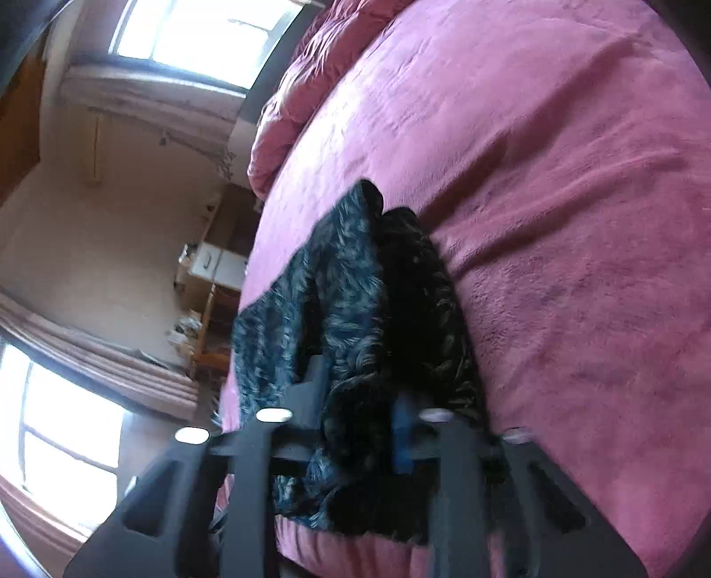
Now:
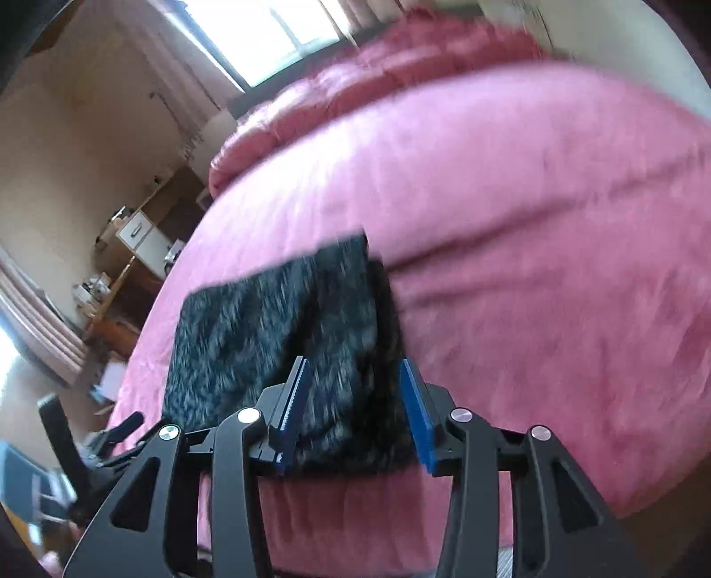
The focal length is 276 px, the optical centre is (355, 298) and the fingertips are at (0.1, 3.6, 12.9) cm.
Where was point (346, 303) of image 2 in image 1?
[349, 287]
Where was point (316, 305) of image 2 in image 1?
[317, 302]
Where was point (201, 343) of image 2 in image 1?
[246, 371]
